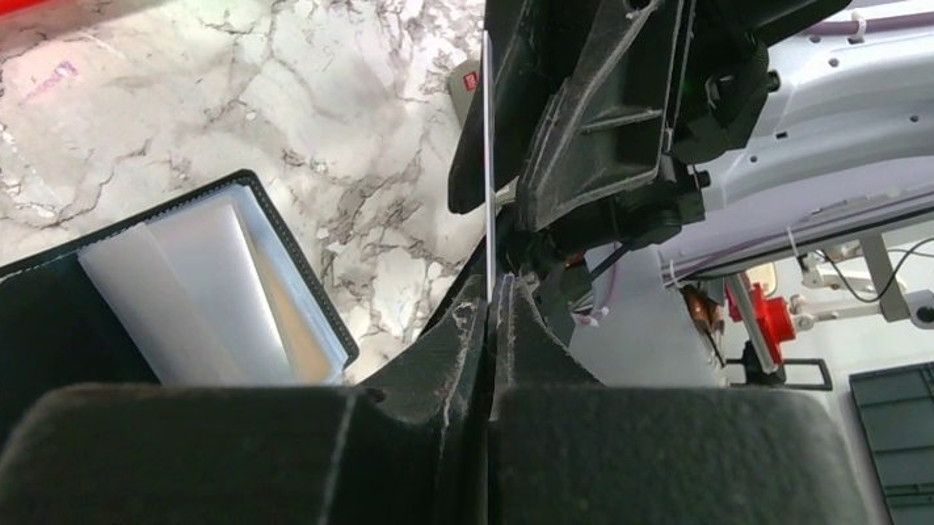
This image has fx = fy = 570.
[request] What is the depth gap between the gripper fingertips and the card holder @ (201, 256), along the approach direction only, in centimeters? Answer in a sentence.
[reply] Looking down the gripper's axis, the fingertips are behind the card holder @ (201, 256) by 1.7 cm.
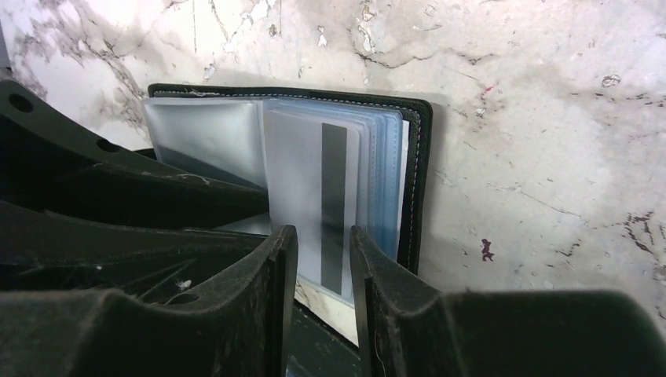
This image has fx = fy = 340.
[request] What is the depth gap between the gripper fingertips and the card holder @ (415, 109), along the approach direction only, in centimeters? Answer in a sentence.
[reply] Looking down the gripper's axis, the fingertips are behind the card holder @ (415, 109) by 2.4 cm.
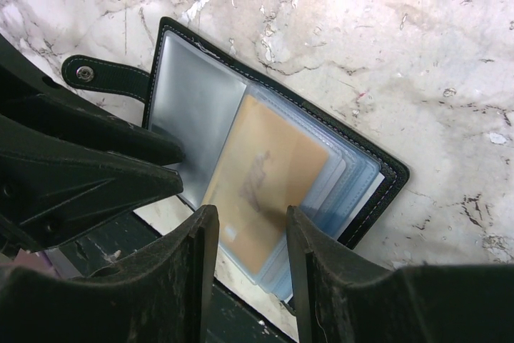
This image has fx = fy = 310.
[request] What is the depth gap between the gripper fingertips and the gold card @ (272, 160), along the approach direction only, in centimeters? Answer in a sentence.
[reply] Looking down the gripper's axis, the fingertips are behind the gold card @ (272, 160) by 2.5 cm.
